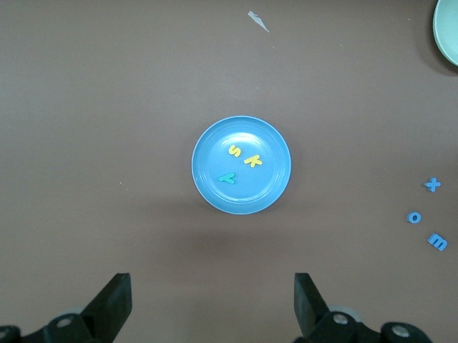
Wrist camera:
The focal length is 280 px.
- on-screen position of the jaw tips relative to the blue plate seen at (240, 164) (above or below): below
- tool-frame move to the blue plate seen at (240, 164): 29 millimetres right, 47 millimetres up, 410 millimetres forward
